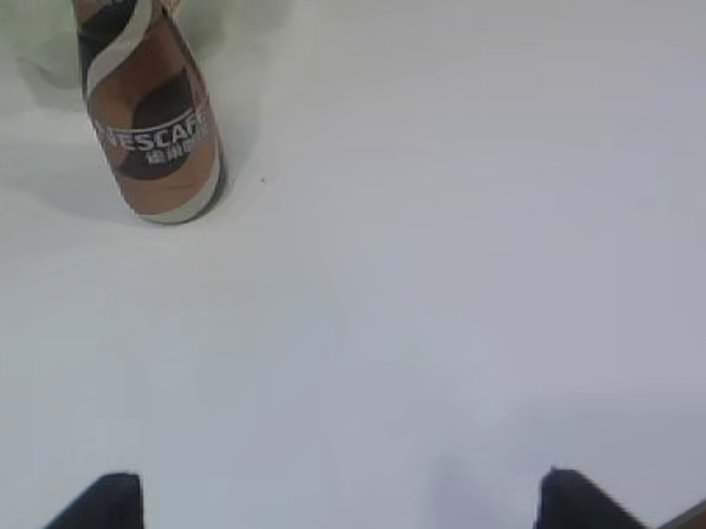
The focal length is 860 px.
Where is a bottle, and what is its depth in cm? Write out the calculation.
Pixel: (147, 100)
Edge pixels: (83, 80), (186, 46)
Size in pixels = sqrt((186 - 83)^2 + (80 - 46)^2) = 108 px
Actual size: about 4.8 cm
Distance = focal length * actual size / size in pixels = 860 * 4.8 / 108 = 38.2 cm
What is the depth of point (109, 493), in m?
0.110
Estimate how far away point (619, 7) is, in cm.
52.3
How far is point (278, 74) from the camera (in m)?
0.519
